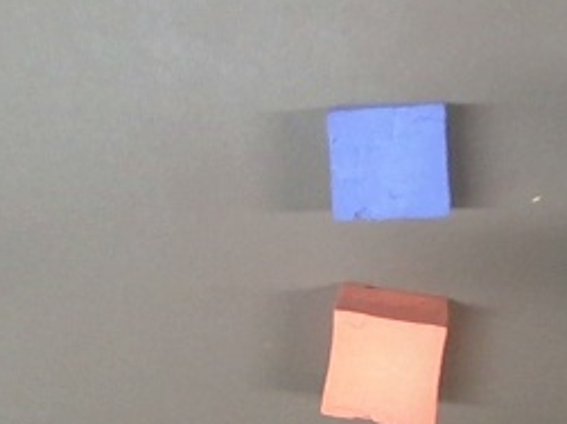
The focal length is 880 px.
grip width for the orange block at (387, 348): 5.9 centimetres
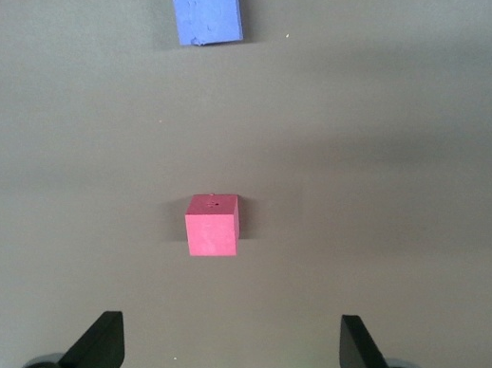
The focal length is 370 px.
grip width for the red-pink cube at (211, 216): 6.5 centimetres
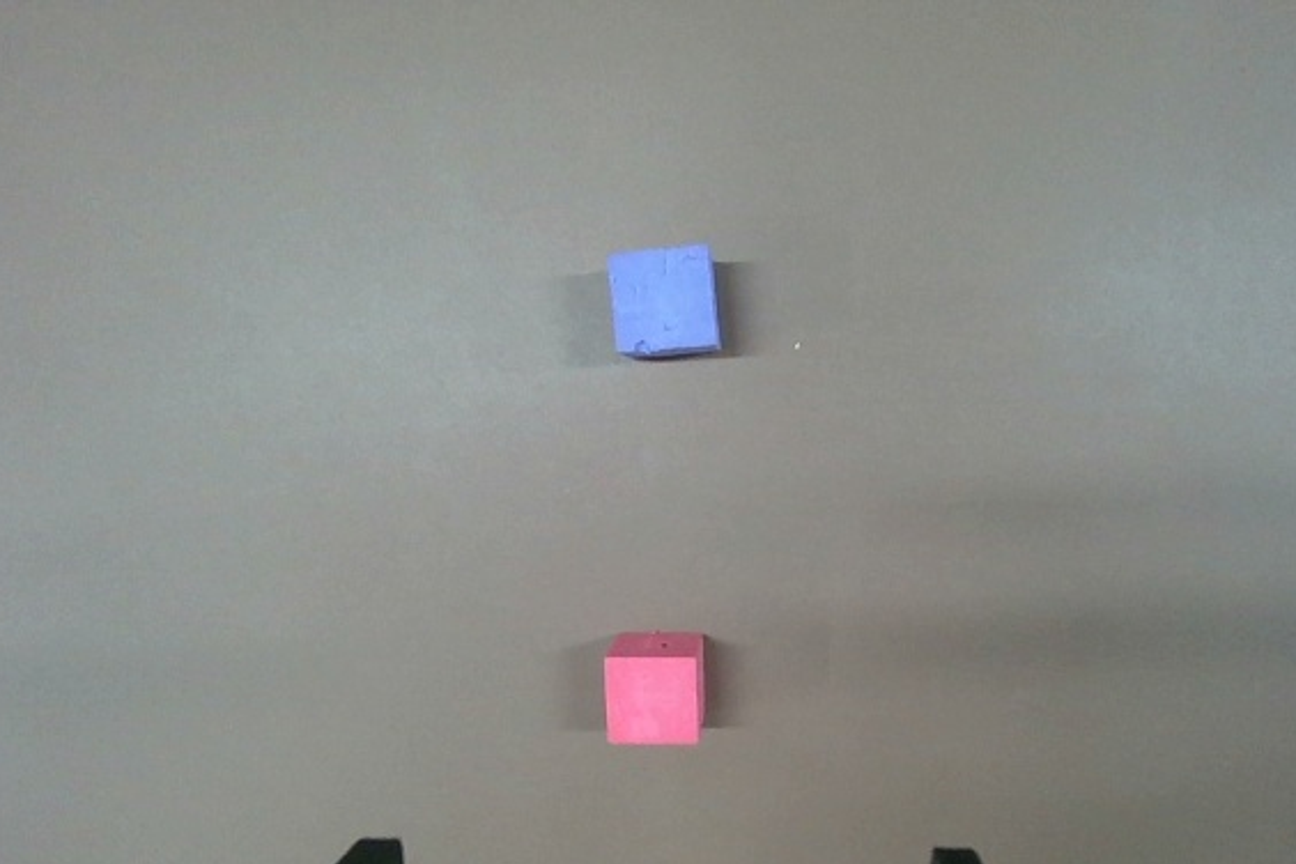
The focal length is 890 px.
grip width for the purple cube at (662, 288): 6.2 centimetres
